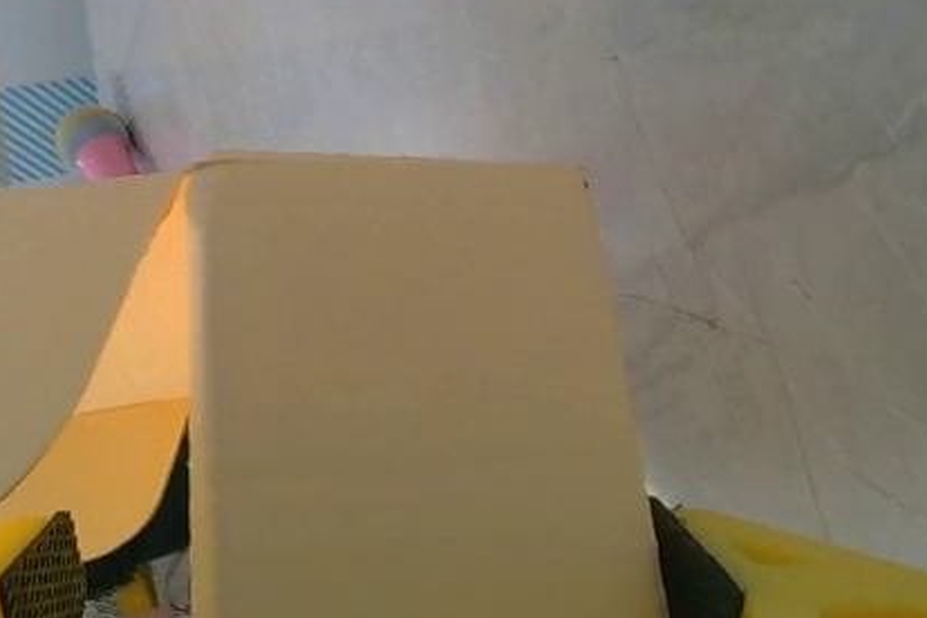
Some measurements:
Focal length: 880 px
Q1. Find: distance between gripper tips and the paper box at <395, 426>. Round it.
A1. 2 cm

